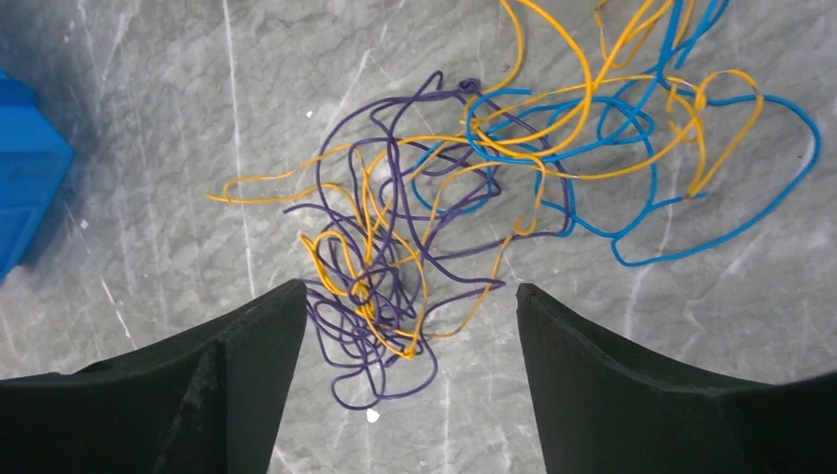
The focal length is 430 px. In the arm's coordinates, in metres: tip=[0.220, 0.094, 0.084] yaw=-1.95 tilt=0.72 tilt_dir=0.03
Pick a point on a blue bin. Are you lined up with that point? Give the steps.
Blue bin: at (36, 153)
Where the gripper would land if it went straight down: (465, 239)
Gap right in the image ≈ -0.254 m
Gap up in the image ≈ 0.043 m
Image right, in the arm's axes = (cos(yaw), sin(yaw)) = (cos(-1.95), sin(-1.95)) = (-0.370, -0.929)
Image up, in the arm's axes = (-sin(yaw), cos(yaw)) = (0.929, -0.370)
Move = gap right · image right + gap up · image up = -0.254 · (-0.370, -0.929) + 0.043 · (0.929, -0.370) = (0.134, 0.220) m
New position = tip + move = (0.220, 0.094) + (0.134, 0.220) = (0.354, 0.314) m
Distance to move = √(0.134² + 0.220²) = 0.258 m
Lined up (within 0.02 m)? 0.258 ≥ 0.02, so no
